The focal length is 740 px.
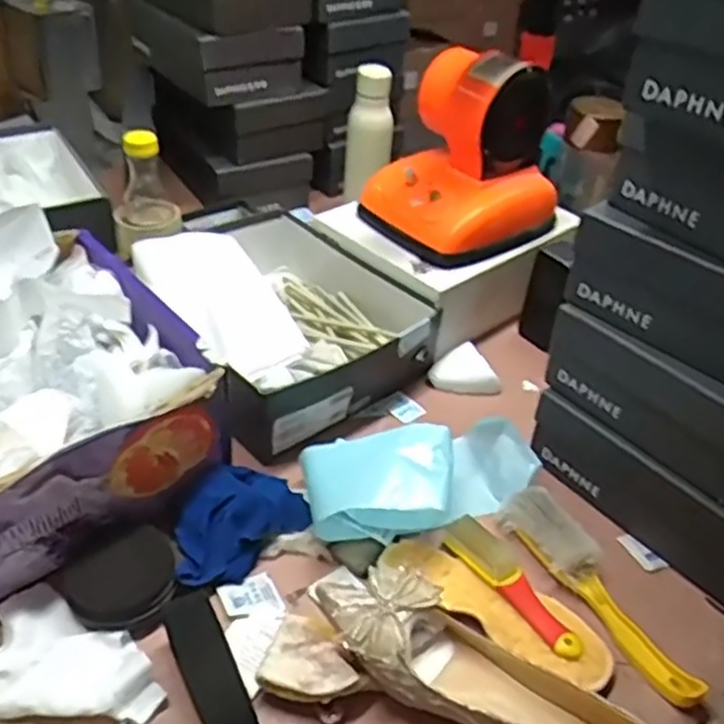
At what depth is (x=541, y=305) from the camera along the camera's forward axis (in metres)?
0.945

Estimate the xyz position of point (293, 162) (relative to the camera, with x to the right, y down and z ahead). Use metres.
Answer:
(-0.102, -0.300, 1.118)

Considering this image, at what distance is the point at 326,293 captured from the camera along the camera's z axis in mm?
972

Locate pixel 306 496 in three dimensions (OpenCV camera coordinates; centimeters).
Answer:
(-5.3, 12.9, 71.2)

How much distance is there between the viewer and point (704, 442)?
0.627 meters

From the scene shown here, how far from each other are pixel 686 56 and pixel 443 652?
47.9 centimetres

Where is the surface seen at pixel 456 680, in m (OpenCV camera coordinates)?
(0.074, 0.248, 0.580)

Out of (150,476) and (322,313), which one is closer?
(150,476)

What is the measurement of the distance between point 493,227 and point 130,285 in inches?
17.18

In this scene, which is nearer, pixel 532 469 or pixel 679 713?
pixel 679 713

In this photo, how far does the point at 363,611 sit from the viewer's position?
22.68 inches

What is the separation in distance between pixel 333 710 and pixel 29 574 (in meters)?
0.280

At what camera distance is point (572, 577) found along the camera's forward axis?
0.664 meters

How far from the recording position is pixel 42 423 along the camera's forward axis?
0.653 m

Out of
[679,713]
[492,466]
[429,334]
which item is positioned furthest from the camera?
[429,334]

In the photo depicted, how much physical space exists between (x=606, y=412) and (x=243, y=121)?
68.0 cm

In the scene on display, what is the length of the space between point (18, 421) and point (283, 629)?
0.953 ft

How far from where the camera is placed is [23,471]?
1.847ft

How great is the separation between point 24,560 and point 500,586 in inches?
15.90

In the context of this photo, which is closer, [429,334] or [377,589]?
[377,589]

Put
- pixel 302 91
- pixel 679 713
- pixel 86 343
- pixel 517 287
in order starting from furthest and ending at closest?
1. pixel 302 91
2. pixel 517 287
3. pixel 86 343
4. pixel 679 713

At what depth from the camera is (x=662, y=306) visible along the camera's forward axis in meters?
0.631

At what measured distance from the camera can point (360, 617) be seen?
572 millimetres
